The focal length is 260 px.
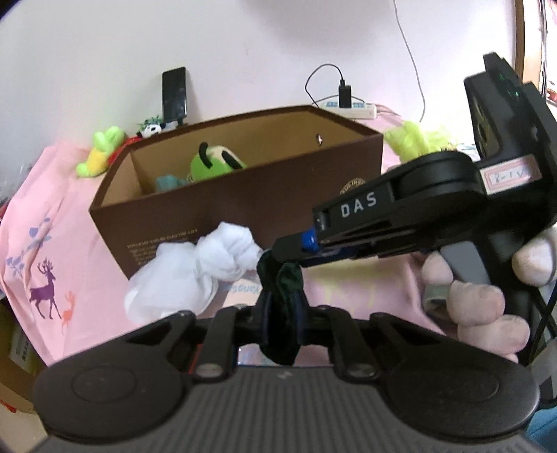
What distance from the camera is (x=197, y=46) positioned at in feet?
1.886

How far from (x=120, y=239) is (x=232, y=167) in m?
0.162

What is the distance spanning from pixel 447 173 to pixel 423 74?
1.029 m

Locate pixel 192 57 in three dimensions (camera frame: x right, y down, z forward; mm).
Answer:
(-273, -507, 593)

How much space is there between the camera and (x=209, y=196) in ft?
0.726

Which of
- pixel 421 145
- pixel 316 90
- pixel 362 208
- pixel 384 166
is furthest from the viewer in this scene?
pixel 316 90

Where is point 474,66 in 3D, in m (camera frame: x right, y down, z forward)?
(0.865, -0.763, 0.769)

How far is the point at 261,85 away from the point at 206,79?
168 millimetres

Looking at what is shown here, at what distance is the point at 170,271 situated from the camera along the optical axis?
0.678 ft

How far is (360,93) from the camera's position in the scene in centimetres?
78.9

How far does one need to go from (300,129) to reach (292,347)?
394mm

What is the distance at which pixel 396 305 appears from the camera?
0.714 ft

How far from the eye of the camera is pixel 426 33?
0.661 m

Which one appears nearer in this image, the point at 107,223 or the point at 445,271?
the point at 445,271

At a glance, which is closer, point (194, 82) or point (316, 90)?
point (194, 82)

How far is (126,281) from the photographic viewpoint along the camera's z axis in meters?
0.268

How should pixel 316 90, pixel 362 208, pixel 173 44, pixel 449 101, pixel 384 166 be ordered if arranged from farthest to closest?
1. pixel 449 101
2. pixel 316 90
3. pixel 173 44
4. pixel 384 166
5. pixel 362 208

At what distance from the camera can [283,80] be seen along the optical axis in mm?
711

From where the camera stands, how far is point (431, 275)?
129mm

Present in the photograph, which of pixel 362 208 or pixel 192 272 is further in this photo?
pixel 192 272

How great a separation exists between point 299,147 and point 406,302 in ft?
1.109

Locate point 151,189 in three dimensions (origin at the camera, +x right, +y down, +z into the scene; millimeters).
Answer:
(-232, -73, 397)

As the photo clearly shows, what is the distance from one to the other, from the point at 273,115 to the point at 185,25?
0.490 meters
